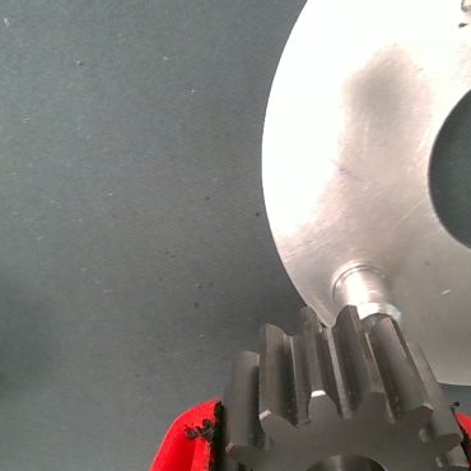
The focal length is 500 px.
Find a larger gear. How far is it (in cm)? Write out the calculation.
Location: (343, 432)
Edges: (225, 434), (461, 434)
Apparent span = 461 - 225 = 236 px
Physical span ≈ 3.7 cm
Depth = focal length · physical span / apparent span = 500 · 3.7 / 236 = 7.8 cm
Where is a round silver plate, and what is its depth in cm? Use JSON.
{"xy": [376, 69], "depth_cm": 12.1}
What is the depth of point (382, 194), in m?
0.134
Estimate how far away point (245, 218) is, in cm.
14.2
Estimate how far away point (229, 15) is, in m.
0.121
